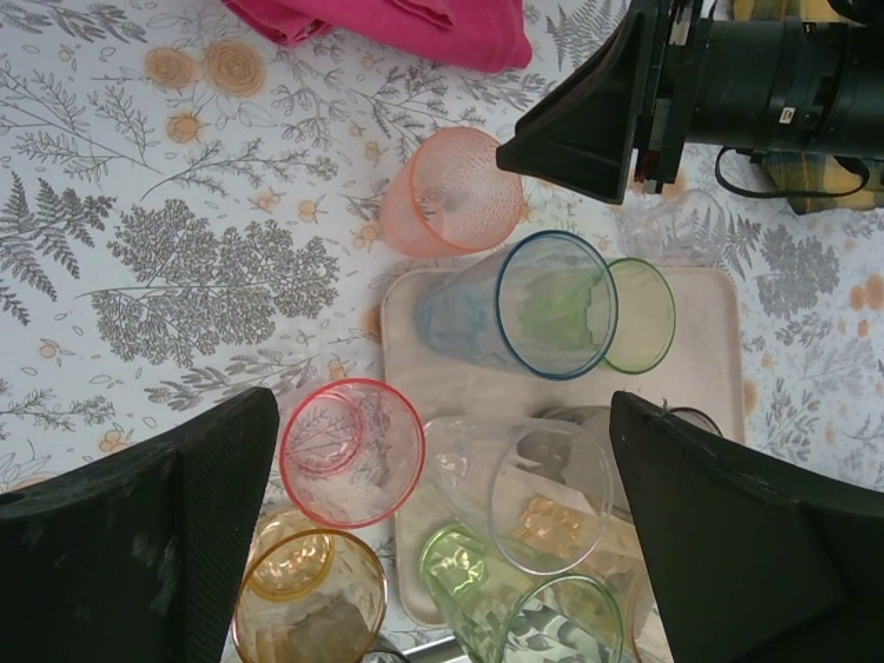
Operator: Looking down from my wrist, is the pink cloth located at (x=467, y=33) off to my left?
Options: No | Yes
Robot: No
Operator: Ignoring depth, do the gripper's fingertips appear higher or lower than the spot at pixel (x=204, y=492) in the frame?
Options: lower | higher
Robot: higher
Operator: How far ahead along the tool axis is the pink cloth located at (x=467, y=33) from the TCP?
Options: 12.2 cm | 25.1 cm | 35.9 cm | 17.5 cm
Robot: 35.9 cm
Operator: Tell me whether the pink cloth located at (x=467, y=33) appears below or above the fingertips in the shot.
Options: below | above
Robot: above
